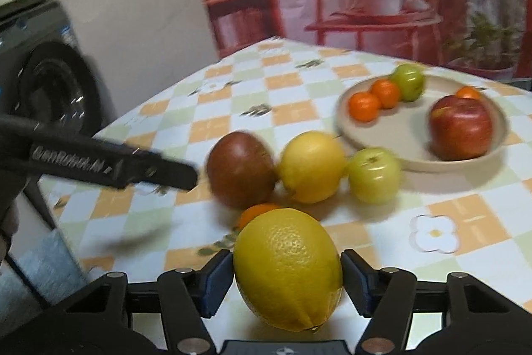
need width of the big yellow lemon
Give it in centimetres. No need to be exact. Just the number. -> 5
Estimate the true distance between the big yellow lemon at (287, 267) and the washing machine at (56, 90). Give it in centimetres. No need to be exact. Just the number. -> 135
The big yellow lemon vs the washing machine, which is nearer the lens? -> big yellow lemon
